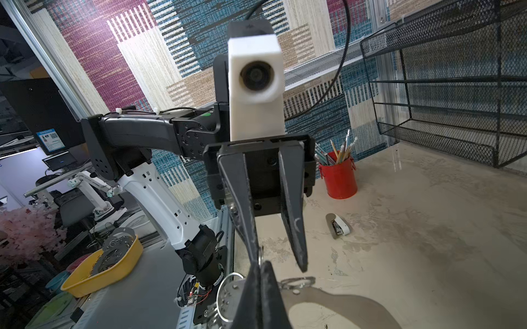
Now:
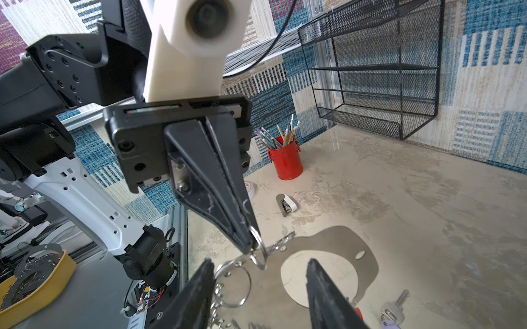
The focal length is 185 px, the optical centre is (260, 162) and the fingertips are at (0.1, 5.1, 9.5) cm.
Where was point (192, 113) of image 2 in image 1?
[263, 146]
